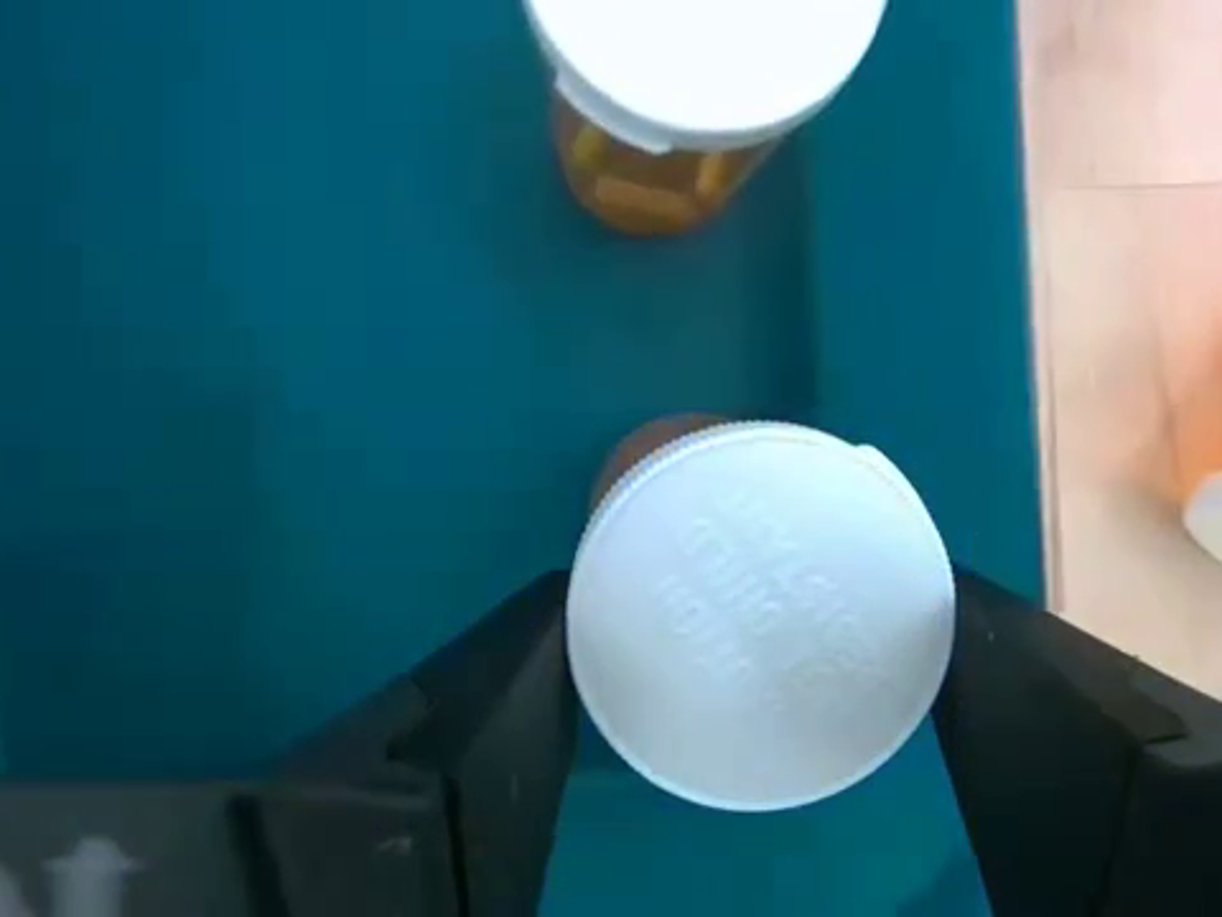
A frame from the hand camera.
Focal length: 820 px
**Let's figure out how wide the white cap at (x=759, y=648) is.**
4.4 cm

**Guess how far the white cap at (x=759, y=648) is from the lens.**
9.4 cm

